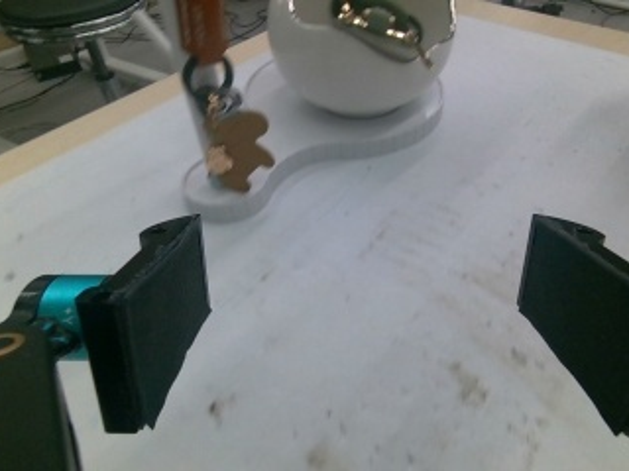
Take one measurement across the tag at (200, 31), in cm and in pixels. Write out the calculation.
Physical span ≈ 2.2 cm
Endpoints: (178, 34), (225, 28)
Span in the image = sqrt((225 - 178)^2 + (34 - 28)^2) = 47 px
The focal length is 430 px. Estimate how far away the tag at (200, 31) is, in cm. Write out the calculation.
Depth = focal length * physical span / span in the image = 430 * 2.2 / 47 = 20.1 cm
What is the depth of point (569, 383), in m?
0.196
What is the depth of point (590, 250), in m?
0.085
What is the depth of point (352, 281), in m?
0.239
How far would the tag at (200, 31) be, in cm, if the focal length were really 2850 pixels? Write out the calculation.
Depth = focal length * physical span / span in the image = 2850 * 2.2 / 47 = 133.4 cm
